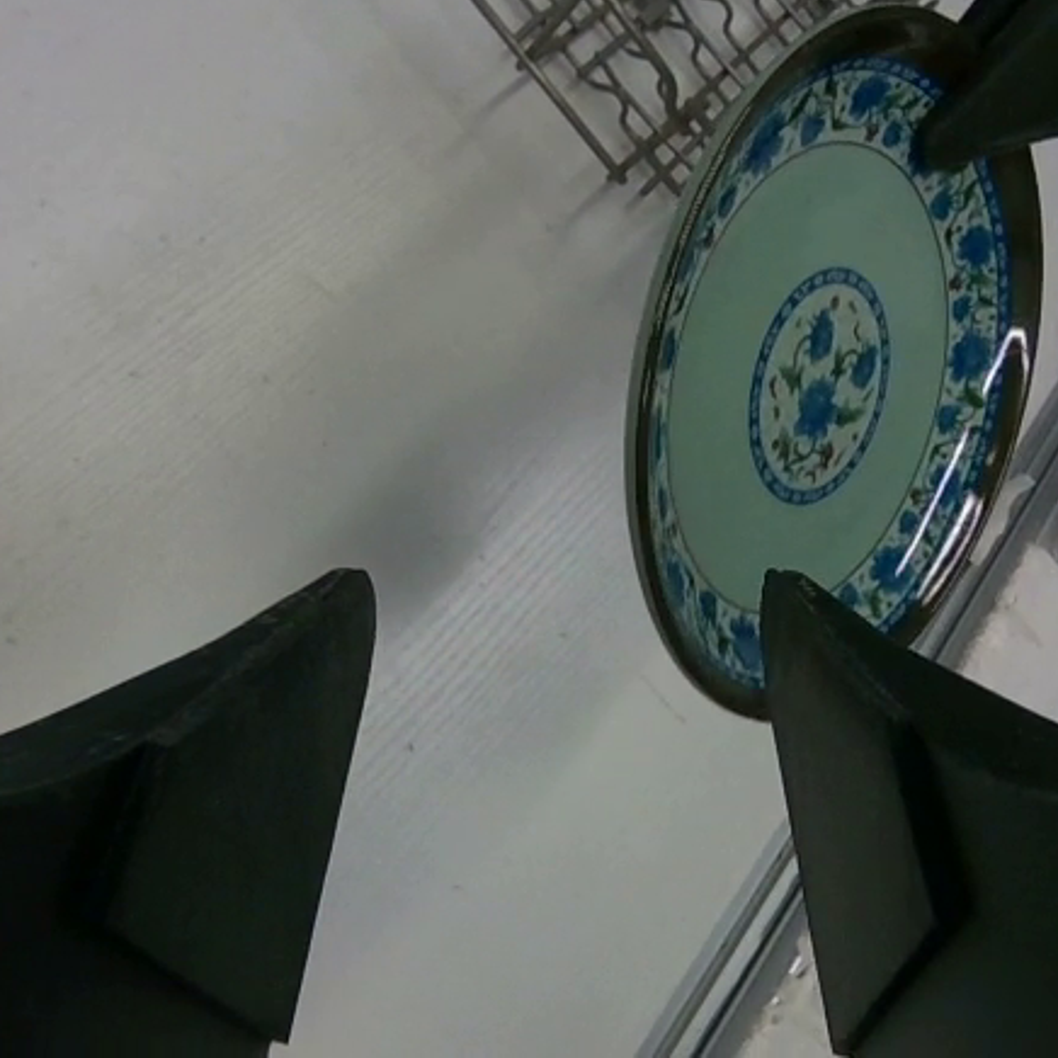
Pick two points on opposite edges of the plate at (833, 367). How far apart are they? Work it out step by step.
Actual span ≈ 14.3 cm
Opposite edges: (753, 713), (916, 8)
Span in pixels = √((916 - 753)² + (713 - 8)²) = 724 px
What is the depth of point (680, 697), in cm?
41.6
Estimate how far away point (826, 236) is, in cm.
20.1
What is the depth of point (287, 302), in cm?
34.8
